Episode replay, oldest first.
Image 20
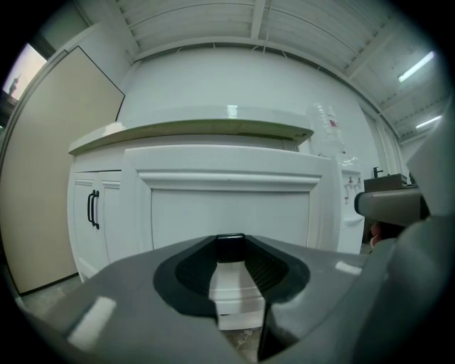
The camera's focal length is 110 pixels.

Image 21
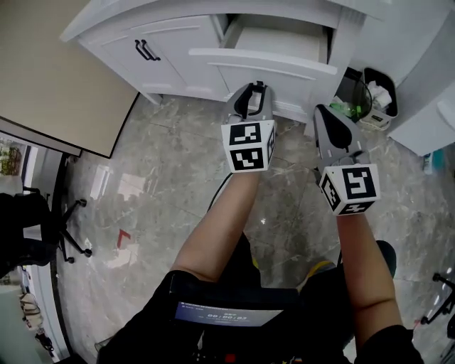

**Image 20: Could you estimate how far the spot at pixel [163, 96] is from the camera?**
The spot at pixel [163, 96] appears at a camera distance of 32.3 in.

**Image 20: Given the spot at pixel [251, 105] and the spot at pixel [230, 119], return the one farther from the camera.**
Of the spot at pixel [251, 105] and the spot at pixel [230, 119], the one with the larger depth is the spot at pixel [251, 105].

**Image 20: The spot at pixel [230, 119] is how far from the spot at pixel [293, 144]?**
The spot at pixel [230, 119] lies at a distance from the spot at pixel [293, 144] of about 7.3 in.

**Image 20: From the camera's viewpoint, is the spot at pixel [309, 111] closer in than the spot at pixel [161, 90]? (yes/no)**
yes

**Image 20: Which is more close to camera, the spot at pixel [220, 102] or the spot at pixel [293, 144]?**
The spot at pixel [220, 102] and the spot at pixel [293, 144] differ in depth, and the closer of them is the spot at pixel [293, 144].

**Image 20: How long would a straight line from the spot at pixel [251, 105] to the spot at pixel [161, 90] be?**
The distance from the spot at pixel [251, 105] to the spot at pixel [161, 90] is 38.3 in.

